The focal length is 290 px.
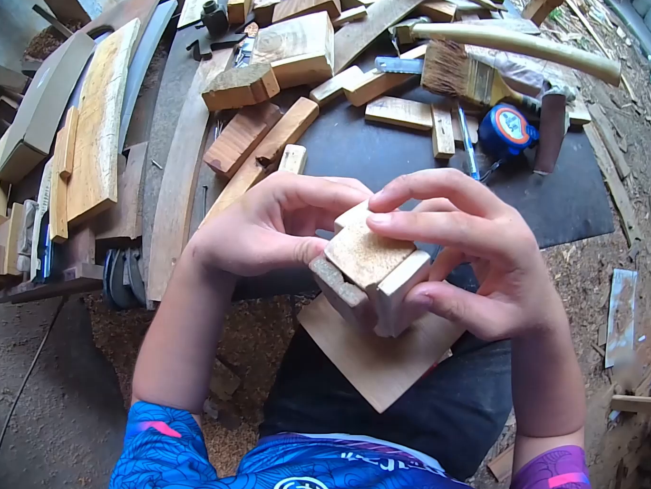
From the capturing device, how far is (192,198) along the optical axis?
0.31 metres

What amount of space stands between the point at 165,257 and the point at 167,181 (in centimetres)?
8.9

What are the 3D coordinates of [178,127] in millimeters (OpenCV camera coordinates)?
(-190, -147, 319)

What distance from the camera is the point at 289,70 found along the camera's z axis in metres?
0.28

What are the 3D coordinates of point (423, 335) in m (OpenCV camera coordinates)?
(0.079, 0.075, 0.222)

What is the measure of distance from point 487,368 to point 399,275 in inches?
19.60

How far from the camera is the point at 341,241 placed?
0.525 ft

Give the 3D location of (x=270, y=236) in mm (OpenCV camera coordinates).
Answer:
(-38, -6, 198)

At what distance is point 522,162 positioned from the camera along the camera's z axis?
29.4cm

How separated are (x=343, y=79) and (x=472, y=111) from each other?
0.16 m

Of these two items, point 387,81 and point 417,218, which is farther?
point 387,81

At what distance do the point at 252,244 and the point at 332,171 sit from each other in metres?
0.15

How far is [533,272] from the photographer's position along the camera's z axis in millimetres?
142

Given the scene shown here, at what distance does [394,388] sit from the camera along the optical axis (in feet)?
0.67

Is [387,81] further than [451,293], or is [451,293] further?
[387,81]

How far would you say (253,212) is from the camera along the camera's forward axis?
200 mm

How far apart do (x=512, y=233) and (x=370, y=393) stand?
157 mm

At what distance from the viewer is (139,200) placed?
1.033ft

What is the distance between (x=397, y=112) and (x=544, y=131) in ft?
0.59

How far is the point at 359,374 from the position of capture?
215mm
